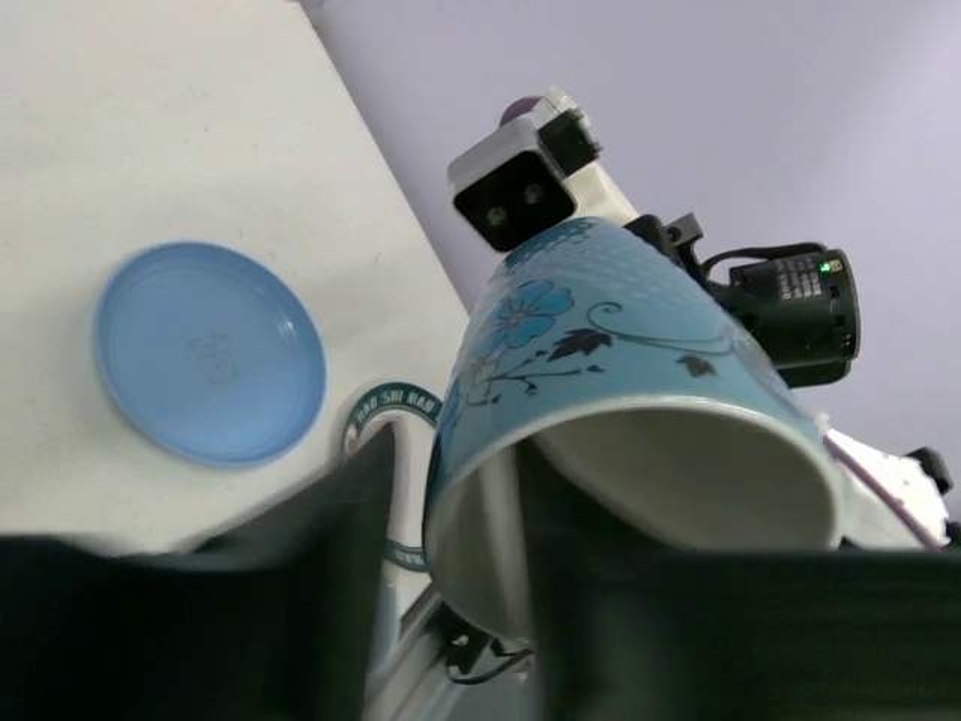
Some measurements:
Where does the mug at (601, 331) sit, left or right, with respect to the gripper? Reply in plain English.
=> Relative to the end effector, the mug at (601, 331) falls on the right.
